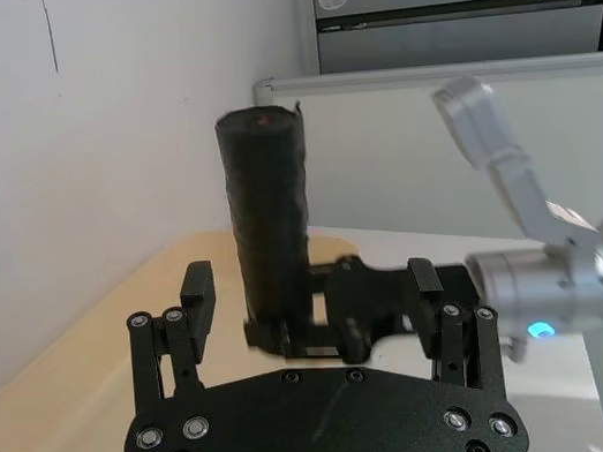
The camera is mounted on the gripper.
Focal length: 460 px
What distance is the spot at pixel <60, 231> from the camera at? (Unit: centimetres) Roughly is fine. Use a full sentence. Relative to the camera, the spot at pixel <60, 231> sits at a depth of 47 centimetres.
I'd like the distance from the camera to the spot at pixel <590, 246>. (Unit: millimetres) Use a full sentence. The camera sees the spot at pixel <590, 246> at a depth of 285 millimetres.
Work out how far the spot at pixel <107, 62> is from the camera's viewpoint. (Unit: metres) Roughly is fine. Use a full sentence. Seen from the camera, the spot at pixel <107, 62> lies at a depth of 0.52 metres.
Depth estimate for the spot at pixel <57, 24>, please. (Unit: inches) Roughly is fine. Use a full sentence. The range from the camera to the spot at pixel <57, 24> is 18 inches.
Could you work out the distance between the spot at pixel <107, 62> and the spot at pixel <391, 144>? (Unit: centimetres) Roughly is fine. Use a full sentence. The estimated distance from the spot at pixel <391, 144> to the spot at pixel <107, 62> is 52 centimetres.
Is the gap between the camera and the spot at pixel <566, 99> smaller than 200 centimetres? Yes
